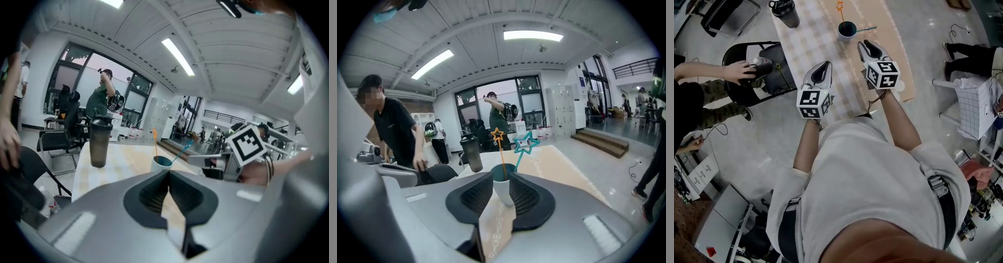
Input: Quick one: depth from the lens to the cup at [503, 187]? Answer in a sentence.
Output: The depth at the cup at [503, 187] is 0.16 m.
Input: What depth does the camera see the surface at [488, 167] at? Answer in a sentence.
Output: From the lens, the surface at [488, 167] is about 0.44 m away.
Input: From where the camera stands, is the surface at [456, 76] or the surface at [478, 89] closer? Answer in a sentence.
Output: Between the surface at [456, 76] and the surface at [478, 89], the one that comes first in depth is the surface at [456, 76].
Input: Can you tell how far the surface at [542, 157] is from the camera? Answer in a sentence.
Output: The camera's distance to the surface at [542, 157] comes out to 0.41 m.
